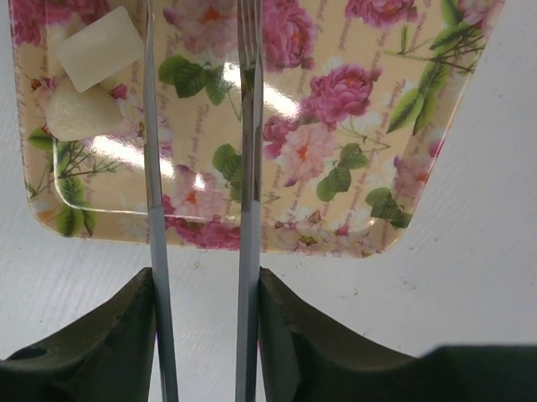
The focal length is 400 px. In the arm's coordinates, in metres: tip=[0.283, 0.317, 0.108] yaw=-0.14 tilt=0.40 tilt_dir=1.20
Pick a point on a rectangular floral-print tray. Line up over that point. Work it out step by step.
Rectangular floral-print tray: pixel (337, 140)
Where the gripper would land: (193, 187)
Offset right in the image: about 0.078 m
Offset up in the image: about 0.024 m
Image right, in the arm's axes = (cos(yaw), sin(yaw)) = (cos(-0.14), sin(-0.14)) = (0.990, -0.140)
Image up, in the arm's axes = (-sin(yaw), cos(yaw)) = (0.140, 0.990)
Move = offset right * image right + offset up * image up = 0.078 * (0.990, -0.140) + 0.024 * (0.140, 0.990) = (0.081, 0.013) m
Goal = tip + move = (0.283, 0.317) + (0.081, 0.013) = (0.364, 0.330) m
Distance to move = sqrt(0.081^2 + 0.013^2) = 0.082 m
Lined up already (within 0.02 m)? 0.082 >= 0.02, so no
